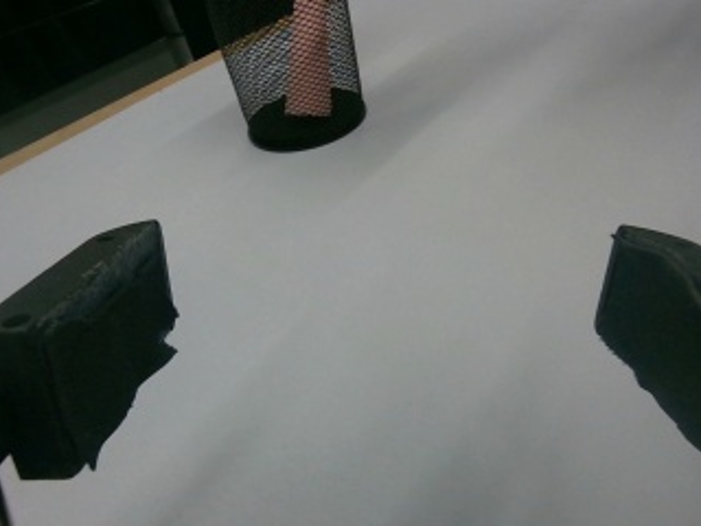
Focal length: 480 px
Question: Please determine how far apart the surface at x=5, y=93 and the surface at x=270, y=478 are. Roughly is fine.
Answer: 1.76 m

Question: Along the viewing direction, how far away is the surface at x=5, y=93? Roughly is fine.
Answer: 1.44 m

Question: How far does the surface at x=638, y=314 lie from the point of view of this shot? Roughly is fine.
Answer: 0.08 m

